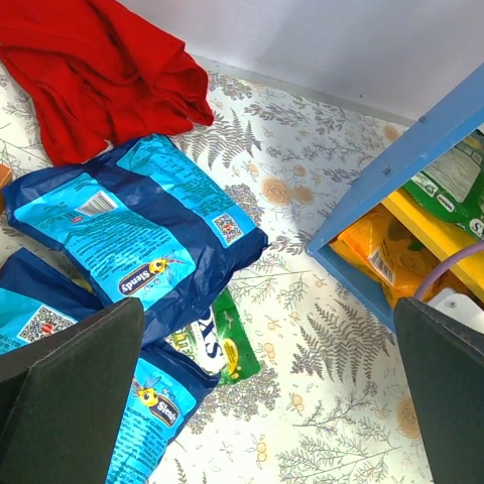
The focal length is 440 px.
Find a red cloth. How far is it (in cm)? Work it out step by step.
Position in the image: (113, 81)
Endpoints: (20, 85), (177, 39)
Size in the image = sqrt((177 - 20)^2 + (85 - 39)^2) = 164 px
True size ≈ 16.0 cm
Depth = focal length * true size / size in the image = 440 * 16.0 / 164 = 42.9 cm
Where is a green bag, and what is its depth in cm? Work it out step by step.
Position in the image: (211, 340)
Endpoints: (201, 320), (248, 377)
Size in the image = sqrt((248 - 201)^2 + (377 - 320)^2) = 74 px
True size ≈ 6.9 cm
Depth = focal length * true size / size in the image = 440 * 6.9 / 74 = 41.0 cm
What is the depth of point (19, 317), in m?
0.316
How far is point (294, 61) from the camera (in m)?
0.636
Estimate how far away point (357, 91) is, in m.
0.715
